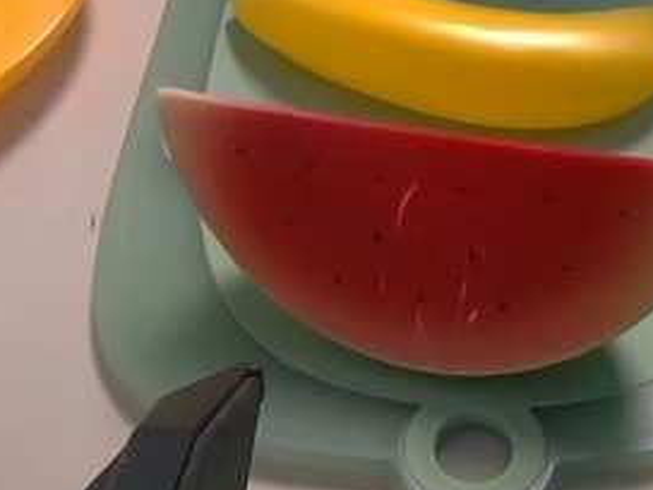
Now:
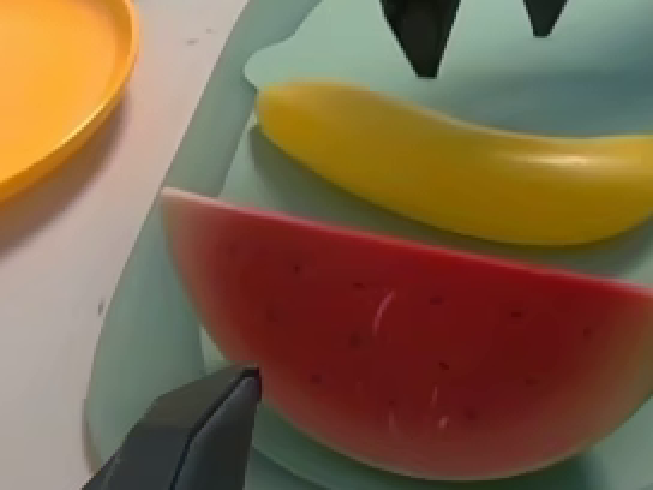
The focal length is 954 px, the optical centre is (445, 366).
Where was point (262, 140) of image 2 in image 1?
[242, 34]
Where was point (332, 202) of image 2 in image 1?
[323, 97]
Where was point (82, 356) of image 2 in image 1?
[80, 274]
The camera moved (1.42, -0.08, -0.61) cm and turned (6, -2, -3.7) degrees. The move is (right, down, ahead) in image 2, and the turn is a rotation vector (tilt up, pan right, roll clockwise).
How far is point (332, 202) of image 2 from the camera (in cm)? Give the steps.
Match in image 1: (323, 97)
Lens distortion: small
With the camera's turn undone = (323, 97) rotated by (-6, 2, 3.7) degrees = (373, 197)
Parallax in x = 373 - 332 = 41 px
Pixels from centre = 373 - 445 = -72 px
Depth = (focal length · move right - pixels from centre · move ahead) / parallax = (954 · 1.42 - (-72) · (-0.61)) / 41 = (1354.68 - 43.92) / 41 = 1310.76 / 41 = 32.0 cm
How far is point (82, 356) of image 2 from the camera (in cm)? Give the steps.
Match in image 1: (80, 274)
Lens distortion: small
With the camera's turn undone = (80, 274) rotated by (-6, 2, 3.7) degrees = (123, 353)
Parallax in x = 123 - 82 = 41 px
Pixels from centre = 123 - 445 = -322 px
Depth = (focal length · move right - pixels from centre · move ahead) / parallax = (954 · 1.42 - (-322) · (-0.61)) / 41 = (1354.68 - 196.42) / 41 = 1158.26 / 41 = 28.3 cm
